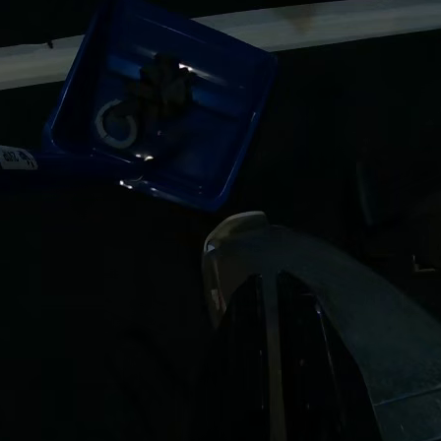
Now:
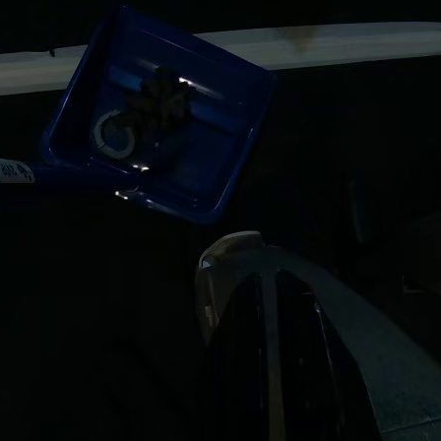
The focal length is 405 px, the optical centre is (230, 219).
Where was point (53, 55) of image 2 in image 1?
[51, 47]
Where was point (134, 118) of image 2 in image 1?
[135, 106]
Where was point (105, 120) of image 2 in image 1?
[106, 110]
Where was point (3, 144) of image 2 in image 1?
[6, 139]
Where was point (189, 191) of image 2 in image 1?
[194, 179]
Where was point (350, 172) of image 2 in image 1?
[357, 153]
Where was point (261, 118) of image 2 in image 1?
[264, 101]
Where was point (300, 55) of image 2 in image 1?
[301, 35]
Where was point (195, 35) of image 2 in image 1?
[193, 20]
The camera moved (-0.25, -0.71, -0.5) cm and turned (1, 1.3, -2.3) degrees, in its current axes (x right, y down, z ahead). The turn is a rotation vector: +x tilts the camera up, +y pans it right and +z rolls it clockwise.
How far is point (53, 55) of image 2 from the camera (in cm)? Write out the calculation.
Same point in image 1: (51, 47)
Lens distortion: small
With the camera's turn undone = (51, 47) rotated by (-1, -1.3, 2.3) degrees = (48, 46)
Disparity in y = 46 - 55 = -9 px, too small to triangulate
Depth by eye ≈ 42.1 cm
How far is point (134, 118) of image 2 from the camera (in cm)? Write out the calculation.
Same point in image 1: (135, 106)
Lens distortion: small
With the camera's turn undone = (135, 106) rotated by (-1, -1.3, 2.3) degrees = (130, 109)
Disparity in y = 109 - 118 = -9 px, too small to triangulate
Depth by eye ≈ 40.6 cm
